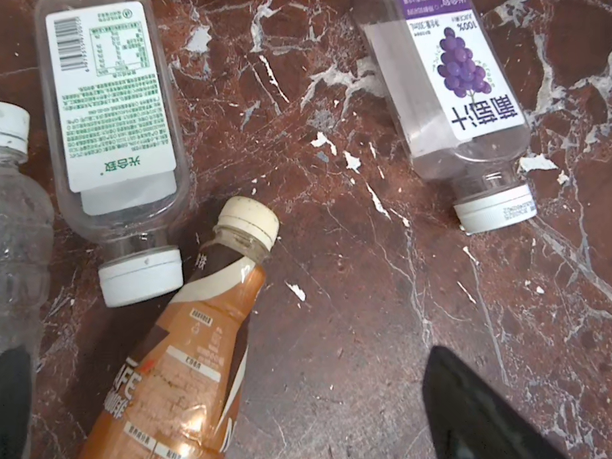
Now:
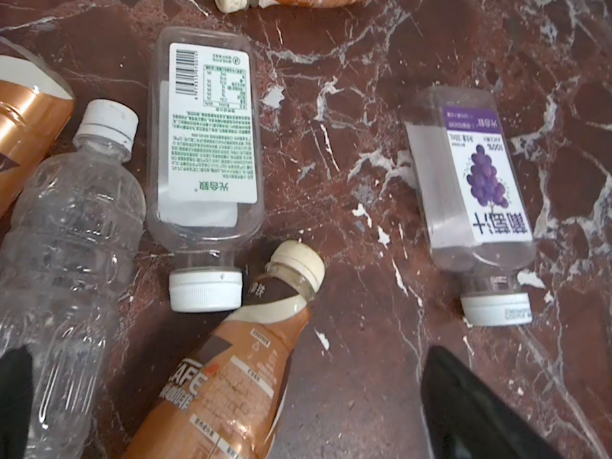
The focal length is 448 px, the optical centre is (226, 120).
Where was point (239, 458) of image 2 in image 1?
[184, 458]
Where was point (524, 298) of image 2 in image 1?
[525, 190]
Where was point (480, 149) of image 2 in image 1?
[449, 32]
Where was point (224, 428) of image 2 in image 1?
[161, 430]
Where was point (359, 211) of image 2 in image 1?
[319, 140]
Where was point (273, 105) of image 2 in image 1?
[200, 50]
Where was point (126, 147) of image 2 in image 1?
[15, 147]
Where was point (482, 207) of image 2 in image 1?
[460, 99]
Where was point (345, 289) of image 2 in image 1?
[315, 230]
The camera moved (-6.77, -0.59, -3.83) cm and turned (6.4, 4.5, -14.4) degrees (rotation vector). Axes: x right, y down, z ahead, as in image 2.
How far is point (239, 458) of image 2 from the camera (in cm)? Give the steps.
Match in image 1: (184, 458)
Lens distortion: small, but non-square pixels can throw off triangulation
Depth: about 19.7 cm
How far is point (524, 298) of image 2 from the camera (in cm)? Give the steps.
Match in image 1: (525, 190)
Lens distortion: small, but non-square pixels can throw off triangulation
Depth: about 29.3 cm
